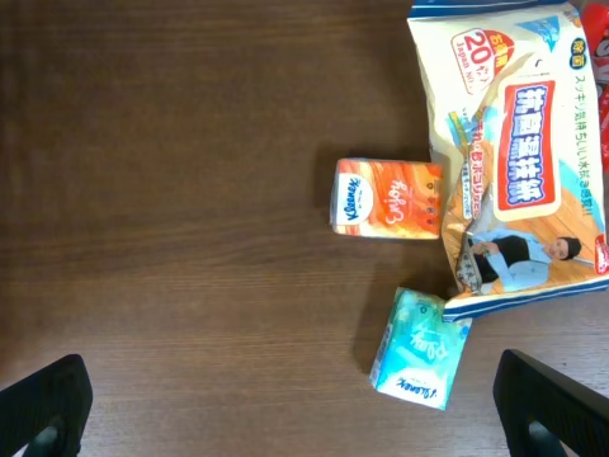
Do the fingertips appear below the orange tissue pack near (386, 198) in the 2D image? Yes
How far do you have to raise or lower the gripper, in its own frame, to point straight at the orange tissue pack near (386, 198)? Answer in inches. Down by 1.4 in
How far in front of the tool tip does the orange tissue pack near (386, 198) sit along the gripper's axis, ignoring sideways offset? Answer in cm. Approx. 20.0 cm
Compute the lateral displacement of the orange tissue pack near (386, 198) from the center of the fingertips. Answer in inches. Right by 2.5 in
